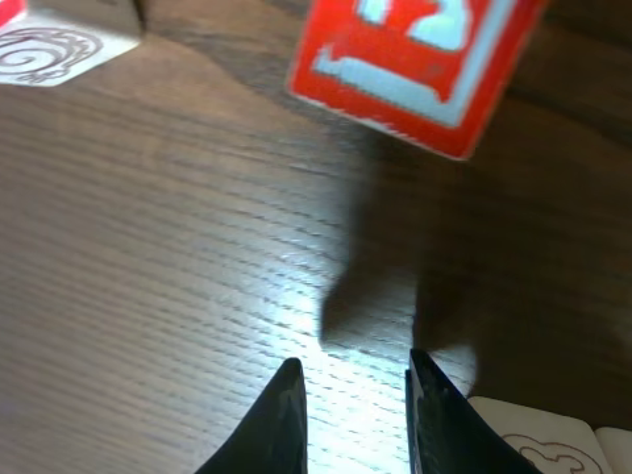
Judging by eye, the surface at (73, 328) is 128 mm from the camera.
Along the camera's viewing axis, the surface at (62, 36) is 82 mm out.
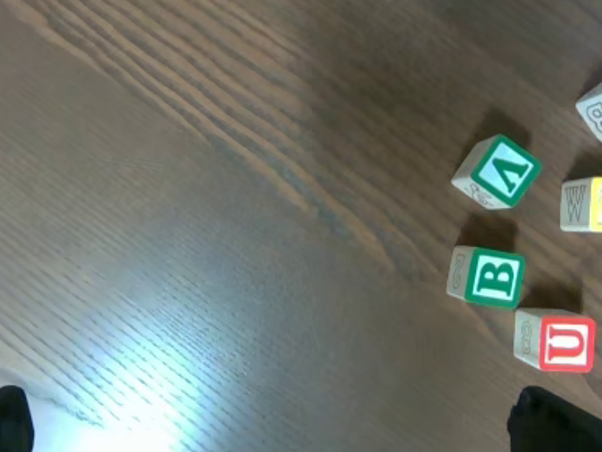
Judging by eye, the surface at (391, 139) is 313 mm from the camera.
Along the camera's viewing axis, the surface at (365, 19) is 313 mm out.
